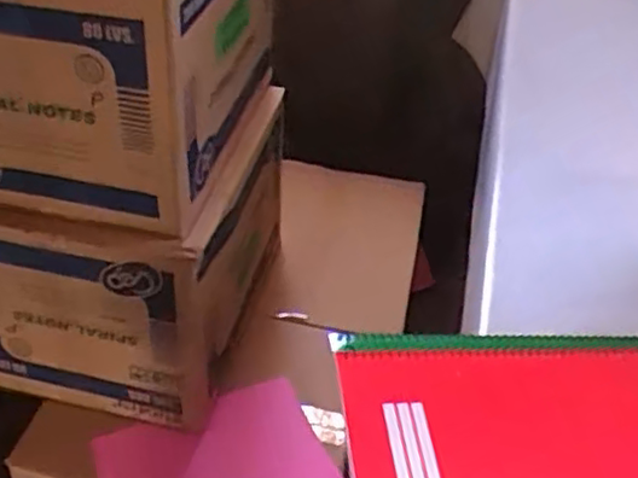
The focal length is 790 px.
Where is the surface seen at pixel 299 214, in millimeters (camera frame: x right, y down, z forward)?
(-33, -42, 1317)

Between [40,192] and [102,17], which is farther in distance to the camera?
[40,192]

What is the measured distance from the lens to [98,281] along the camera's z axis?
885 mm

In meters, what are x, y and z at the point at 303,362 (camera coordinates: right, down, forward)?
(-0.023, 0.186, 1.206)

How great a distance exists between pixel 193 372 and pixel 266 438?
5.78 inches

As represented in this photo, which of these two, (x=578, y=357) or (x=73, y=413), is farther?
(x=73, y=413)

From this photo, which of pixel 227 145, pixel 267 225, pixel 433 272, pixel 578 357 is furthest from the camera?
pixel 433 272

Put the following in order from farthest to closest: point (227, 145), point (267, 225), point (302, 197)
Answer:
point (302, 197), point (267, 225), point (227, 145)

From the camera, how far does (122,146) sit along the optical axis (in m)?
0.797

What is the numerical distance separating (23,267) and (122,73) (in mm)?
287

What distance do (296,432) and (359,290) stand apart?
1.269ft

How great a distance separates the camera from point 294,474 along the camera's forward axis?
976 millimetres

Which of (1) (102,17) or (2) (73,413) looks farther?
(2) (73,413)

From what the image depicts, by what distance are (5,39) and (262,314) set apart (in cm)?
57.7

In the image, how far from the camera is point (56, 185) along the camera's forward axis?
2.788 feet

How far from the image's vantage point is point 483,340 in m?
0.595

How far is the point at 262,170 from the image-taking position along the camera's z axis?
1088 millimetres

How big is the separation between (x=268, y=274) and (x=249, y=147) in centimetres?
36.1

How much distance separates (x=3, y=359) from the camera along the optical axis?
1.000 m

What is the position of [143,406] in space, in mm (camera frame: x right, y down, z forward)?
(-220, 209, 993)

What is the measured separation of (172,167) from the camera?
80.9 cm

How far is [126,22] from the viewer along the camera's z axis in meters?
0.703

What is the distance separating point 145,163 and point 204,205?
0.327ft
